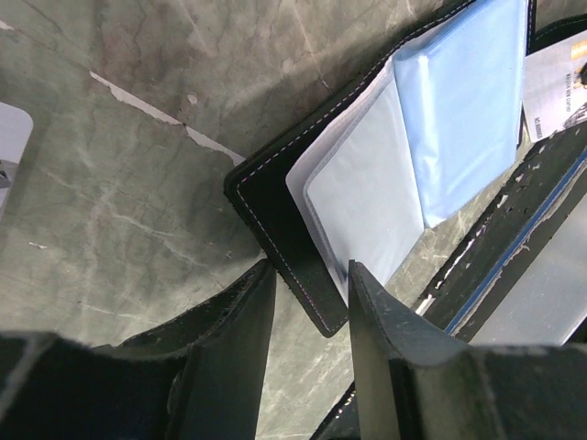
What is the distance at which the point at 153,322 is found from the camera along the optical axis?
15.0cm

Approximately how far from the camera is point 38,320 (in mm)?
127

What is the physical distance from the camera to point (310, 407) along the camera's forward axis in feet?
0.831

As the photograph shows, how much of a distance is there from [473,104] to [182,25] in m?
0.118

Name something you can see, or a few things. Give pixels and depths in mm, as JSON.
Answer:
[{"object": "silver-grey printed card", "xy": [572, 88], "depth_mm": 186}]

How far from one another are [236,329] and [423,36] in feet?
0.390

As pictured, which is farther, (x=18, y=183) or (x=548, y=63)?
(x=548, y=63)

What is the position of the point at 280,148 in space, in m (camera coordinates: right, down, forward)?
(-0.004, -0.023, 0.128)

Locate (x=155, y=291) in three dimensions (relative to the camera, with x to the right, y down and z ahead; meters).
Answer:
(-0.048, 0.025, 0.144)

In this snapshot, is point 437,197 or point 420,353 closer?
point 420,353

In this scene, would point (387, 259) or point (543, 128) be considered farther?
point (543, 128)

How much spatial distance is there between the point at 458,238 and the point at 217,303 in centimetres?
18.9

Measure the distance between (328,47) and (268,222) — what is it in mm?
61

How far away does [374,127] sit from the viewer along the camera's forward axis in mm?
141

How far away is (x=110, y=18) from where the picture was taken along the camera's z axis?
0.097 metres

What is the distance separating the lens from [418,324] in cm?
8.5

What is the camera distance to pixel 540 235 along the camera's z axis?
0.303 metres

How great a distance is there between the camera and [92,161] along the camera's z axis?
4.37 inches
